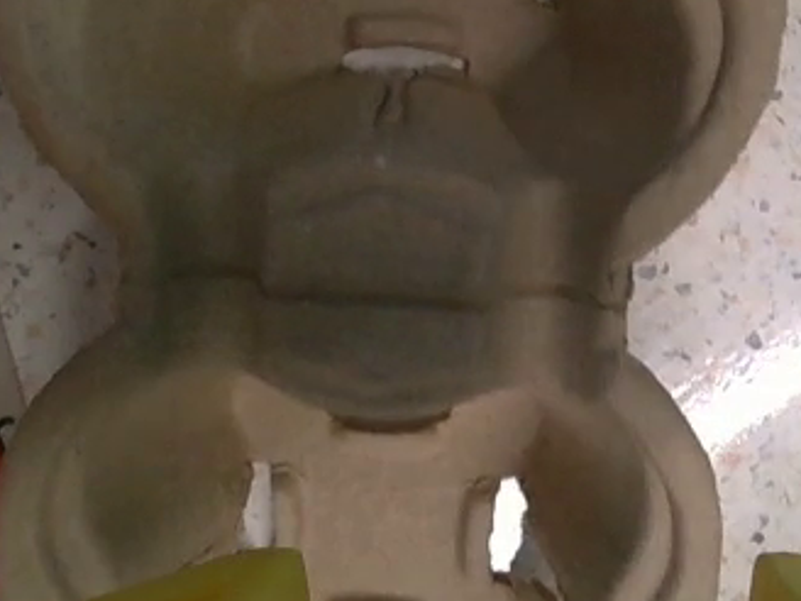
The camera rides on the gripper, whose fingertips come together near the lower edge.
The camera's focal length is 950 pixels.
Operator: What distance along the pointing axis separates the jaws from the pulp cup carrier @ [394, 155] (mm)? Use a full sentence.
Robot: In the pointing direction, the distance still to close between the jaws and the pulp cup carrier @ [394, 155] is 56 millimeters.
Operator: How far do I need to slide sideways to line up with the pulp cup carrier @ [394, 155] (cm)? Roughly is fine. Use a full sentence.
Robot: The horizontal offset in the image from the tool tip to the pulp cup carrier @ [394, 155] is 2 centimeters to the left.
